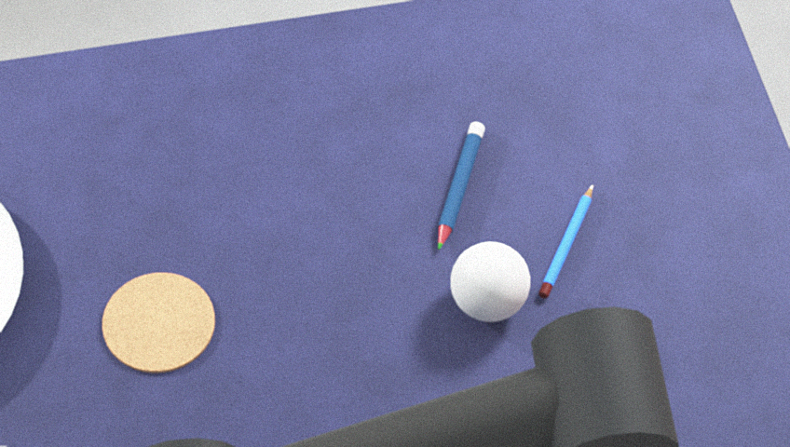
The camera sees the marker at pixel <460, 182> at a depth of 4.9 ft.
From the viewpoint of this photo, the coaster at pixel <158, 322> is 4.7 ft away.
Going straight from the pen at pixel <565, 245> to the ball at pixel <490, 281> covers 0.4 ft.
